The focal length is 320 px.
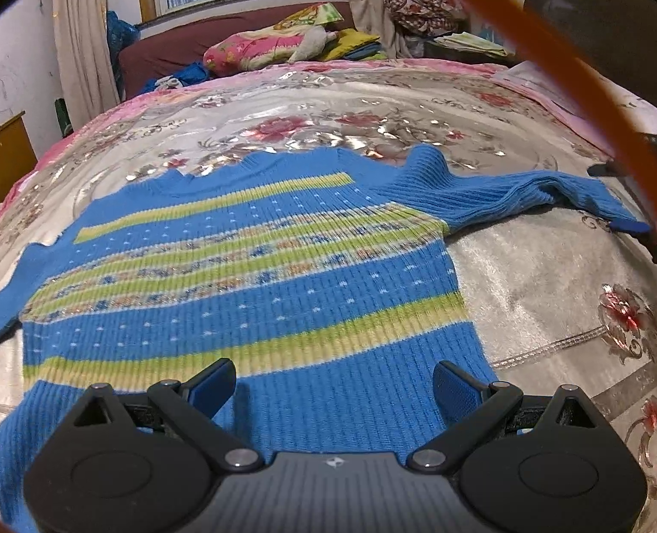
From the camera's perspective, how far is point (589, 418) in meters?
0.06

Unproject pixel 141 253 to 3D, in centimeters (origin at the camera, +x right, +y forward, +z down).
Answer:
(-15.3, 22.9, -1.2)

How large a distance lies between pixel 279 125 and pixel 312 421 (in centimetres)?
44.3

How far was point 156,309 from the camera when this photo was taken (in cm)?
19.4

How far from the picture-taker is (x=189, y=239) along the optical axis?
240 mm

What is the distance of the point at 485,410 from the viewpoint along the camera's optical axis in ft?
0.25

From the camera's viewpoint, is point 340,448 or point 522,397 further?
point 340,448

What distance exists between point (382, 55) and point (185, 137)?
153.9cm

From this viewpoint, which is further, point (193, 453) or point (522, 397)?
point (522, 397)

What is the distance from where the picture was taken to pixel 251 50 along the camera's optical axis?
1.35 m

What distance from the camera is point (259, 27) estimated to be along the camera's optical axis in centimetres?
154.6

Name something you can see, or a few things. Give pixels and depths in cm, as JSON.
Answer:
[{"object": "sweater", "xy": [246, 291], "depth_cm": 20.1}]

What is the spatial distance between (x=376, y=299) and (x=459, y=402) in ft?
0.30

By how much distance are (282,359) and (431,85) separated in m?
0.77

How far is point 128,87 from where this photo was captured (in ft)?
5.40

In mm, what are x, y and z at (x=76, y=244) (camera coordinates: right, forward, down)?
(-249, 242, -27)

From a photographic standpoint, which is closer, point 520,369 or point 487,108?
point 520,369

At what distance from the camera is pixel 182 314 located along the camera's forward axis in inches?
7.54
